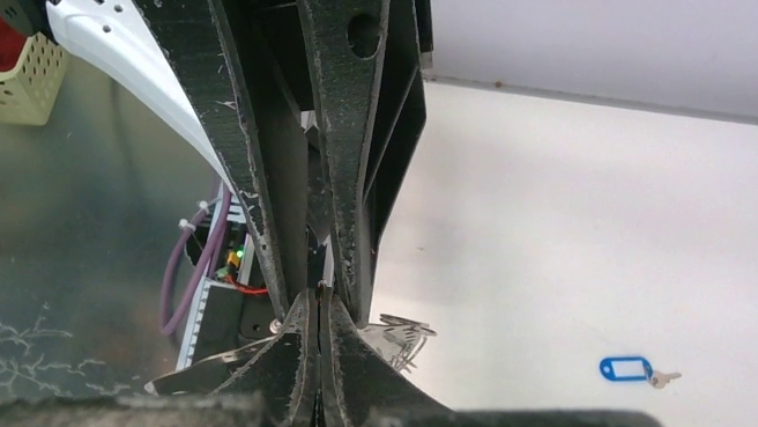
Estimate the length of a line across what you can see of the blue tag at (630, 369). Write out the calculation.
Actual size ≈ 4.9 cm
Edge pixels: (600, 369), (651, 369)
Size in the image = 651 - 600 = 51 px
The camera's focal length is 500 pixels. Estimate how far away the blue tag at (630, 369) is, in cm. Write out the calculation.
Depth = focal length · actual size / size in the image = 500 · 4.9 / 51 = 48.0 cm
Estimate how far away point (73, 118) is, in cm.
55.3
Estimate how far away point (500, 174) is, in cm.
55.6
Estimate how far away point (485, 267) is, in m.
0.504
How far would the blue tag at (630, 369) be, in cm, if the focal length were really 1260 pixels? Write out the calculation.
Depth = focal length · actual size / size in the image = 1260 · 4.9 / 51 = 121.1 cm
